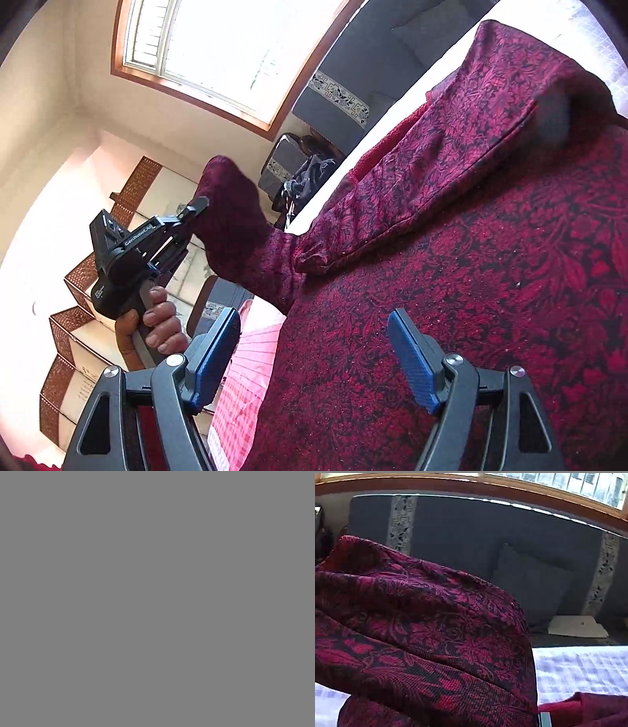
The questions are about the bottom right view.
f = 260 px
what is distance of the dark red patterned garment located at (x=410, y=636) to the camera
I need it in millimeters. 98 mm.
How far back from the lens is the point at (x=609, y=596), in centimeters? The point at (x=609, y=596) sits about 122.5 cm away.
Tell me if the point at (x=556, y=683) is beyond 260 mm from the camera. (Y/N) Y
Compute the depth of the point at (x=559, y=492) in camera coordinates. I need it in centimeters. It's roughly 129.6 cm from the lens.
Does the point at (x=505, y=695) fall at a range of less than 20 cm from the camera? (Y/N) Y
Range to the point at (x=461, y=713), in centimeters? It's about 7.3 cm away.
